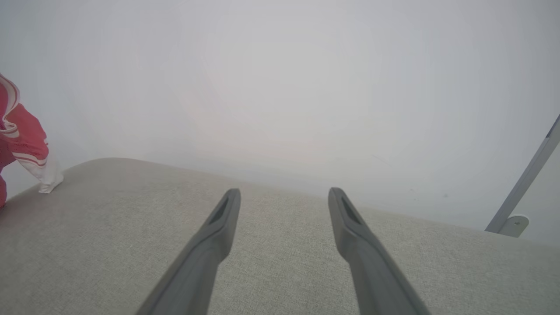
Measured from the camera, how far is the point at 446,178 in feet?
1.417

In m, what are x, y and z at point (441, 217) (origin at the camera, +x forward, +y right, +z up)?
(0.473, 0.363, -0.134)

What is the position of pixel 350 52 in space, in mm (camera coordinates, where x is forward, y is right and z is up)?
(381, 128, 187)

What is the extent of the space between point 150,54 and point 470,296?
71.5 cm

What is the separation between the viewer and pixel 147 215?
34.5cm

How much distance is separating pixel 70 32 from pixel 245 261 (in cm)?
75.3

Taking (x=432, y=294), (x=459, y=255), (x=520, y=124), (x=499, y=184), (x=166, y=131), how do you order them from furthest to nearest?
(x=166, y=131), (x=499, y=184), (x=520, y=124), (x=459, y=255), (x=432, y=294)

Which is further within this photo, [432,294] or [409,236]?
[409,236]

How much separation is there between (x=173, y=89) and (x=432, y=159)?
0.609 metres

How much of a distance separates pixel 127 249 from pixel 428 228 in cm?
43.1

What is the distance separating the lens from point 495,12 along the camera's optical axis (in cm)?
29.3

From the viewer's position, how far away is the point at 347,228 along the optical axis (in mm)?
81

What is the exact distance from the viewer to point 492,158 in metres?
0.387

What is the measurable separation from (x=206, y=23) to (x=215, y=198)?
13.90 inches

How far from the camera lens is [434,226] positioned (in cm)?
32.0

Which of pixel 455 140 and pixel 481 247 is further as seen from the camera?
pixel 455 140

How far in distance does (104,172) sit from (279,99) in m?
0.434

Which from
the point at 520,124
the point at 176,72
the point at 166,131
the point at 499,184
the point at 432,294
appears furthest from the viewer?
the point at 166,131

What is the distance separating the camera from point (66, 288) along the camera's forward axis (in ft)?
0.791

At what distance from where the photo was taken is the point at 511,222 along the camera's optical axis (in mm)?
444

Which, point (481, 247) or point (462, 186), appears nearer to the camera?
point (481, 247)

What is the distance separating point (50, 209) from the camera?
0.375 meters

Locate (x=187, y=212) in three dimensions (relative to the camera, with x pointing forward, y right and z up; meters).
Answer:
(0.346, -0.148, -0.089)
